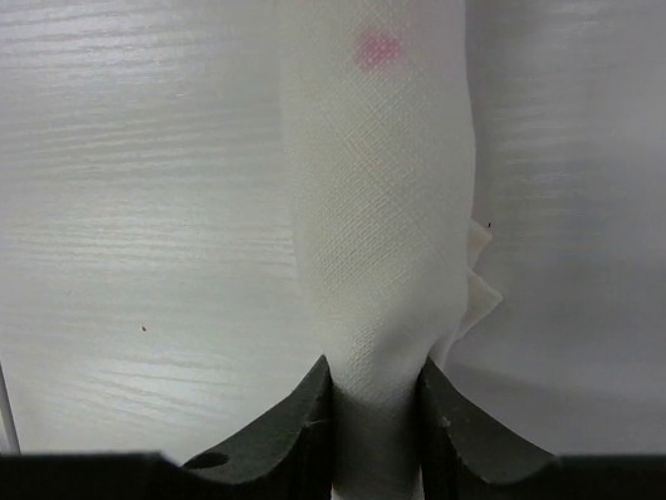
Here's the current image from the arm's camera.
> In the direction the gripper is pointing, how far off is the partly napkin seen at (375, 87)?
2.5 cm
